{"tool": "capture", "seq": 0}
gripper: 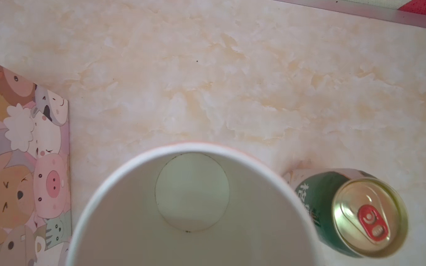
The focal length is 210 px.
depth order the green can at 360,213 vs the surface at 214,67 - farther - the surface at 214,67
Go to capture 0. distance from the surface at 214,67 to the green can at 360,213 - 0.225 metres
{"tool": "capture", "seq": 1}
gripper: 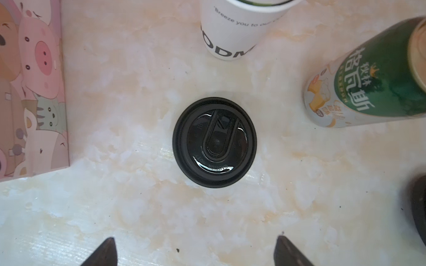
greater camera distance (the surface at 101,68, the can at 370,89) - the surface at 101,68
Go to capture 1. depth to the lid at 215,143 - 0.207 metres
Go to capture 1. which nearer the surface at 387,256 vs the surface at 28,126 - the surface at 28,126
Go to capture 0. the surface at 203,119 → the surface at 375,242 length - 0.203 metres
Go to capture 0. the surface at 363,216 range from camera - 0.166 metres
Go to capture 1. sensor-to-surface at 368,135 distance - 0.259 metres
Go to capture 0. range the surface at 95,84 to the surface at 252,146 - 0.237 metres
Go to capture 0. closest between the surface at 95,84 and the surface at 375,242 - the surface at 375,242
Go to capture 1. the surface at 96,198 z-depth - 0.214 metres
